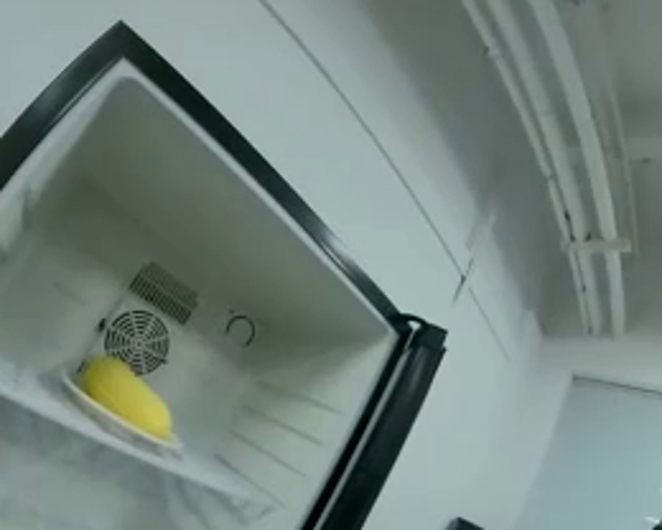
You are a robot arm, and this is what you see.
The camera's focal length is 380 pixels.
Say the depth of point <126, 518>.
around 387 millimetres
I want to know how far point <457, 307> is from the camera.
around 1866 millimetres
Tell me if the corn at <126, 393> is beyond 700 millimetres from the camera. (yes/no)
no
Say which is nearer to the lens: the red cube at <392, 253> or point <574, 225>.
no red cube in view
